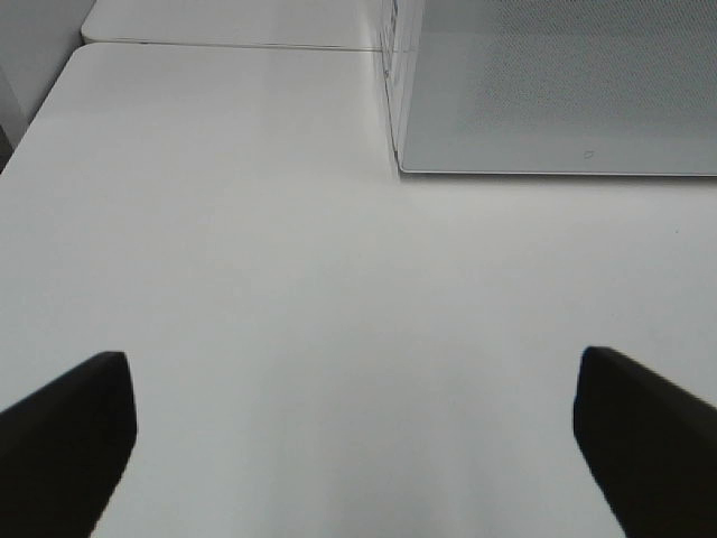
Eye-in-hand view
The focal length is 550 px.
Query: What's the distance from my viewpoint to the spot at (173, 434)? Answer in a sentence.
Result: The spot at (173, 434) lies at roughly 35.1 centimetres from the camera.
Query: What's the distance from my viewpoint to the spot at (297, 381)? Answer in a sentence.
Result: The spot at (297, 381) lies at roughly 38.0 centimetres from the camera.
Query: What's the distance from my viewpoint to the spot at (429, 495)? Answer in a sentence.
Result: The spot at (429, 495) lies at roughly 33.2 centimetres from the camera.
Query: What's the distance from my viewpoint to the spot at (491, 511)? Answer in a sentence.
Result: The spot at (491, 511) lies at roughly 32.8 centimetres from the camera.
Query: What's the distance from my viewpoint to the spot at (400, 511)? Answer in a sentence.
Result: The spot at (400, 511) lies at roughly 32.5 centimetres from the camera.
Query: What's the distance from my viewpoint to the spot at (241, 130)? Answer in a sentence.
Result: The spot at (241, 130) lies at roughly 57.4 centimetres from the camera.
